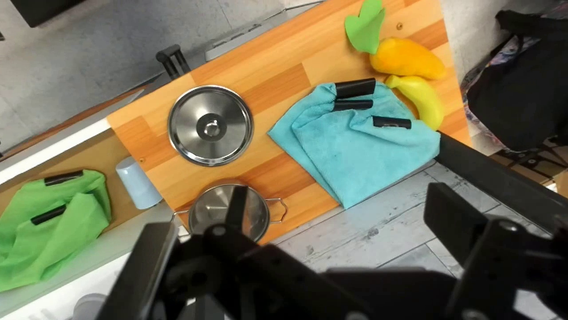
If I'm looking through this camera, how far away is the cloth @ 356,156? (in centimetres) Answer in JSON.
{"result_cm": 40.3}
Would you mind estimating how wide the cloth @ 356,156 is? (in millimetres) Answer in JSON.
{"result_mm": 153}
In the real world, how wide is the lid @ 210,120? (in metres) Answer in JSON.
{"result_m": 0.098}
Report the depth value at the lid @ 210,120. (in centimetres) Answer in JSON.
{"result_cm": 38.2}
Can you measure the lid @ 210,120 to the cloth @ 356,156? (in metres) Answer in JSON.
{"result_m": 0.182}
